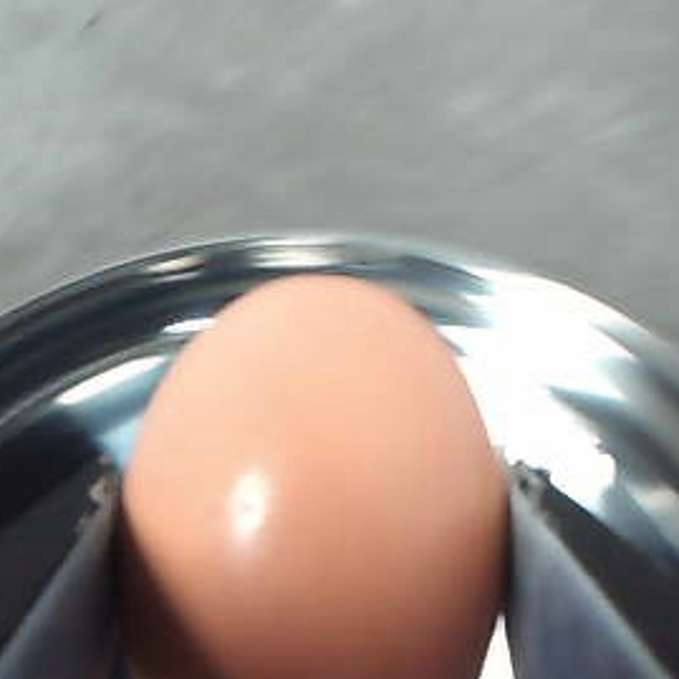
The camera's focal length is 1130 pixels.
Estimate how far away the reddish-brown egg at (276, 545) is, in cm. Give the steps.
Actual size ≈ 3.7 cm
Edge pixels: (135, 556), (503, 530)
Apparent size = √((503 - 135)² + (556 - 530)²) = 369 px
Distance = focal length · actual size / apparent size = 1130 · 3.7 / 369 = 11.3 cm
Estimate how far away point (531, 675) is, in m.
0.114
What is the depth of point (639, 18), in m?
0.461
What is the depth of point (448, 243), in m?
0.415
